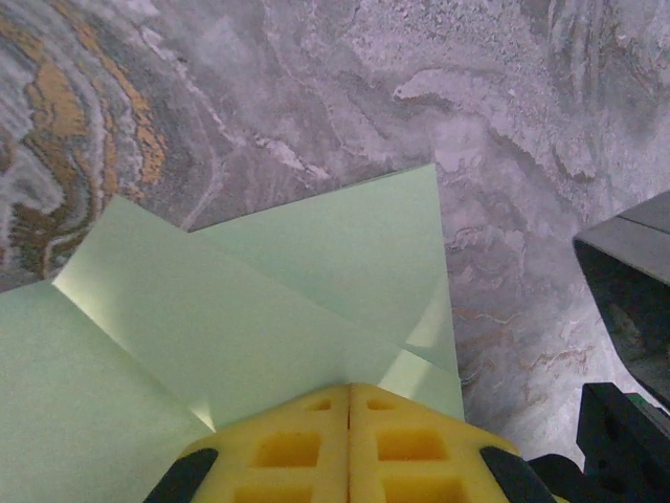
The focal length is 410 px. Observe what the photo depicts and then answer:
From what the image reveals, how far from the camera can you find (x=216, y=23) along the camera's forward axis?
0.069 metres

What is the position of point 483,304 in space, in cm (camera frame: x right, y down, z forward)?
(4.5, 1.6, 12.8)

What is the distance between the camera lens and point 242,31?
2.84 inches

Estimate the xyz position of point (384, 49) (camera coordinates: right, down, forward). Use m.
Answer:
(0.010, -0.046, 0.093)

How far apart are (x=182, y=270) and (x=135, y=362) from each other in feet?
0.054

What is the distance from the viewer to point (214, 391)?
0.240 ft

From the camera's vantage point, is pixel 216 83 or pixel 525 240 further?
pixel 525 240

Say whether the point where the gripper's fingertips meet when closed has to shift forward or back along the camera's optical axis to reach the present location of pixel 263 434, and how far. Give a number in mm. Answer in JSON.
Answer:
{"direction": "back", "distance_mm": 24}

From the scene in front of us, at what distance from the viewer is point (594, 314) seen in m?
0.185

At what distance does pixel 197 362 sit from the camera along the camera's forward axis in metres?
0.071

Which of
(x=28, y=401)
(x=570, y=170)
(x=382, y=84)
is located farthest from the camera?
(x=570, y=170)

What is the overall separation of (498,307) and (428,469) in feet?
0.284

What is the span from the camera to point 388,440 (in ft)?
0.233

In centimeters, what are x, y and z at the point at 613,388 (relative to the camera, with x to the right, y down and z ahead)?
(8.2, 4.1, 12.2)

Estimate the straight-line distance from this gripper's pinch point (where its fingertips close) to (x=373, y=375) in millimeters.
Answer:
11

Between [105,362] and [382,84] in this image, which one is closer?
[105,362]

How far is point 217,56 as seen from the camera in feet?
0.230

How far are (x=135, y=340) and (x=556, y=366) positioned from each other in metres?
0.160

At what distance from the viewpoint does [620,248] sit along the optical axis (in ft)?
0.255

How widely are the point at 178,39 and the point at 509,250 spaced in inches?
4.42

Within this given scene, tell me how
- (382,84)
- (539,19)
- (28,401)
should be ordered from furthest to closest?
(539,19)
(382,84)
(28,401)

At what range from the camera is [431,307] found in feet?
0.365

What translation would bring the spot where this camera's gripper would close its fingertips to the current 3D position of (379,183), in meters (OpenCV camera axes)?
(0.008, -0.051, 0.002)

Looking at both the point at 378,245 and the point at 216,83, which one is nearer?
the point at 216,83

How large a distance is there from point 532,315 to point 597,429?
4.2cm

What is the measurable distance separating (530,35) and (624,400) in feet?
0.377

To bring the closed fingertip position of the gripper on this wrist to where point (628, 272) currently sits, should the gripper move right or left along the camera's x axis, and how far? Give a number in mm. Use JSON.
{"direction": "right", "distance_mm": 54}
